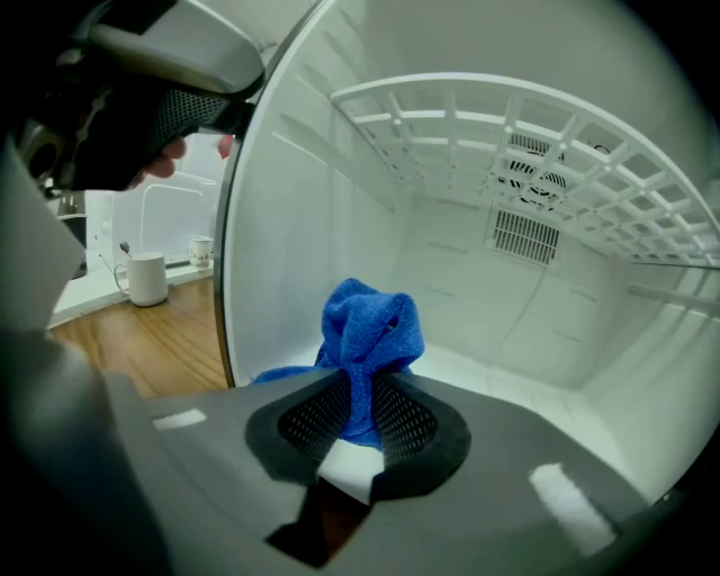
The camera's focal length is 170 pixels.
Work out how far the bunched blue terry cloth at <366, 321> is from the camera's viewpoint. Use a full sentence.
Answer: From the lens, the bunched blue terry cloth at <366, 321> is about 9.7 cm away.
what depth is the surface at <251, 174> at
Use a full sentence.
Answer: The surface at <251, 174> is at a depth of 6.5 cm.
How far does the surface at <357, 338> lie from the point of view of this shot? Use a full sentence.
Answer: From the look of it, the surface at <357, 338> is 9.6 cm from the camera.
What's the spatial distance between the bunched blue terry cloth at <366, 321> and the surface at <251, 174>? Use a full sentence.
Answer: Measured point to point, the bunched blue terry cloth at <366, 321> and the surface at <251, 174> are 9.8 cm apart.
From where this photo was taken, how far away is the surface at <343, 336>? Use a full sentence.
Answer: Measured from the camera, the surface at <343, 336> is 10.1 cm away.
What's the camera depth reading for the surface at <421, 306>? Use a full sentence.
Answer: The distance from the camera to the surface at <421, 306> comes out to 23.4 cm.
